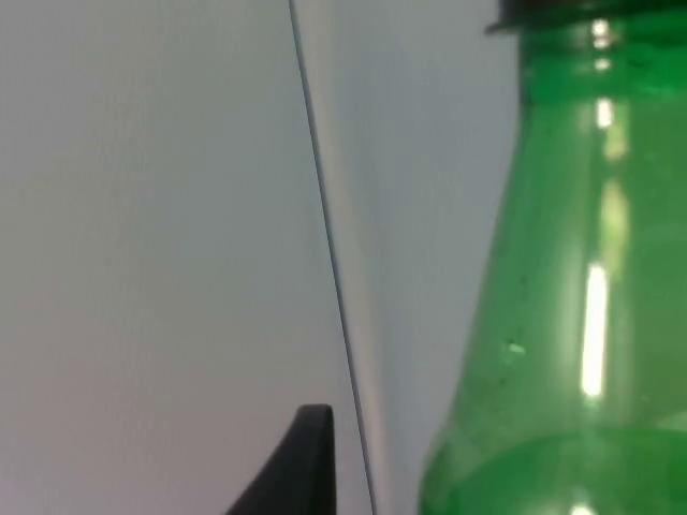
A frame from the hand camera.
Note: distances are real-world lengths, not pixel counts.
The vector from point x=122, y=30 to point x=16, y=276 has a length of eighty-eight millimetres.
Along the camera's viewing axis, point x=528, y=174 is three hundred sixteen millimetres out.
The depth at point x=122, y=30 is two hundred eighteen millimetres.
